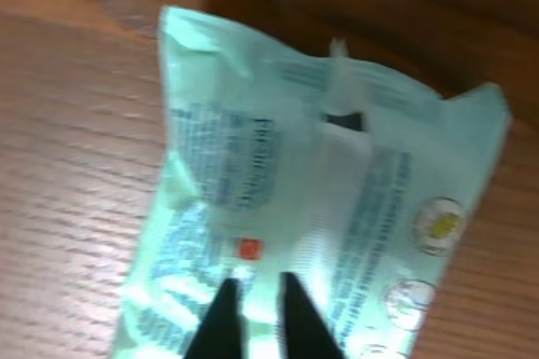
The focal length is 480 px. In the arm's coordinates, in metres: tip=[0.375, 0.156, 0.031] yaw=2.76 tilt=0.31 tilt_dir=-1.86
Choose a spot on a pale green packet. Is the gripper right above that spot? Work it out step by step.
Pale green packet: pixel (294, 194)
Going straight down, the gripper lands at: (252, 270)
Gap right in the picture ≈ 0.011 m
Gap up in the picture ≈ 0.019 m
Picture right, in the arm's axes = (cos(yaw), sin(yaw)) = (cos(2.76), sin(2.76)) = (-0.928, 0.372)
Picture up, in the arm's axes = (-sin(yaw), cos(yaw)) = (-0.372, -0.928)
Move = gap right * picture right + gap up * picture up = 0.011 * (-0.928, 0.372) + 0.019 * (-0.372, -0.928) = (-0.017, -0.014) m
Target = tip + move = (0.375, 0.156) + (-0.017, -0.014) = (0.358, 0.142) m
Length of the move = sqrt((-0.017)^2 + (-0.014)^2) = 0.022 m
Lined up (within 0.02 m)? 0.022 >= 0.02, so no
